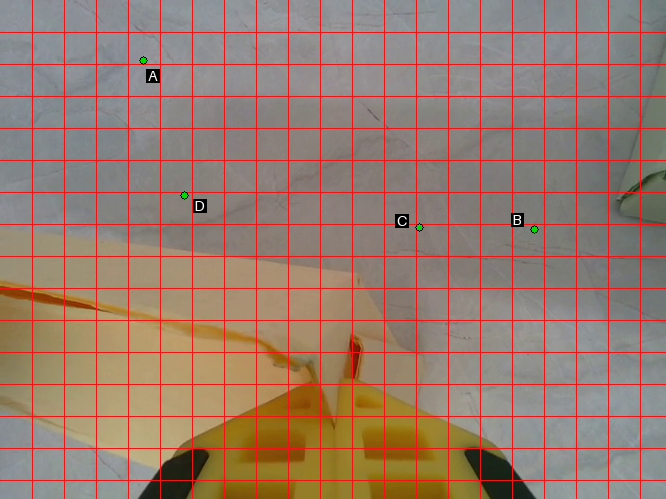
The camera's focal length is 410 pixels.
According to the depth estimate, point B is 17.9cm from the camera.
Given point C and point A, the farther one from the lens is point A.
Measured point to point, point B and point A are 26.6cm apart.
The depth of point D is 24.6cm.
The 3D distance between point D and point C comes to 14.2cm.
